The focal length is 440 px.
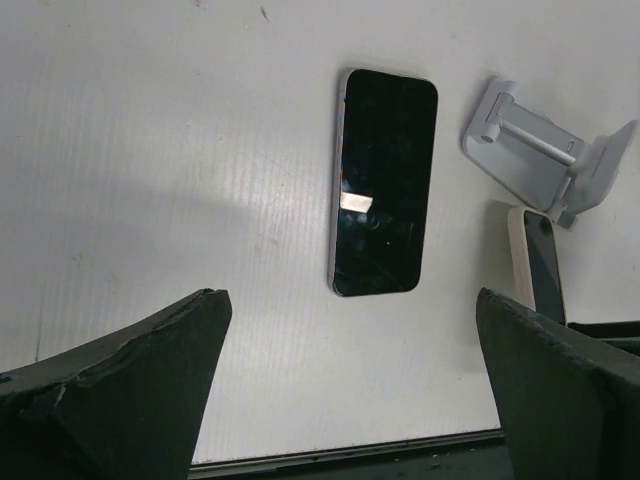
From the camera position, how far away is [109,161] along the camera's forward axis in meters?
0.226

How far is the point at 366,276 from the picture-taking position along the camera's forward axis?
0.950 ft

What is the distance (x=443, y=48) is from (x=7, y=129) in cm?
25.7

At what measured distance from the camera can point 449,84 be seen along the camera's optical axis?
300 mm

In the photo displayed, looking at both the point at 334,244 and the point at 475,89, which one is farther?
the point at 475,89

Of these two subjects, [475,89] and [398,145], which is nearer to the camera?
[398,145]

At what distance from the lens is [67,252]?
8.86 inches

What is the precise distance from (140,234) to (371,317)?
6.24 inches

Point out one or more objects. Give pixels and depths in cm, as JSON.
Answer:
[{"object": "white folding plastic phone stand", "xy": [544, 150], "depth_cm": 33.5}]

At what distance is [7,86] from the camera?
0.676ft

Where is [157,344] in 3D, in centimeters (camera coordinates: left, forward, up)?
(3.7, 10.2, -2.4)

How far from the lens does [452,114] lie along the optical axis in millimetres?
305

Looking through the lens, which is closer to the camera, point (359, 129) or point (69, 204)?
point (69, 204)

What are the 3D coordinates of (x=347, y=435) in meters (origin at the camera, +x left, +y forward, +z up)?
(-0.020, 0.313, -0.142)

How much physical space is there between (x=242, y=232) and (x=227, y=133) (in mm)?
57

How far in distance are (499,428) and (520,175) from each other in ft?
0.751

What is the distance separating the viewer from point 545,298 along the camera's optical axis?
308mm

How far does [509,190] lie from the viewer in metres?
0.340
